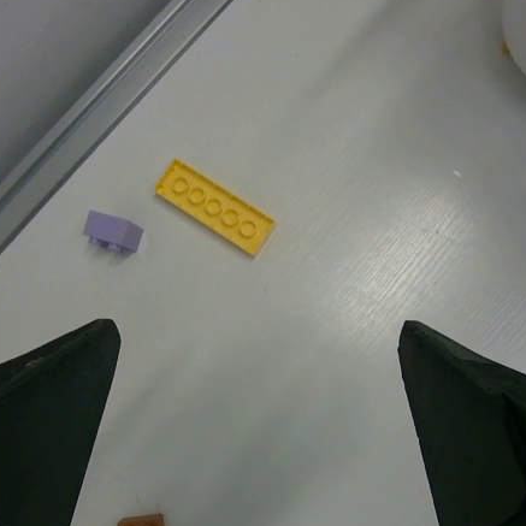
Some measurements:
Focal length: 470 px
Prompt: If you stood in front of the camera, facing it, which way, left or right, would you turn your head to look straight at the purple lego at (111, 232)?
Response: Right.

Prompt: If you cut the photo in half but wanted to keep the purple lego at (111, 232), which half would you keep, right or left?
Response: Left.

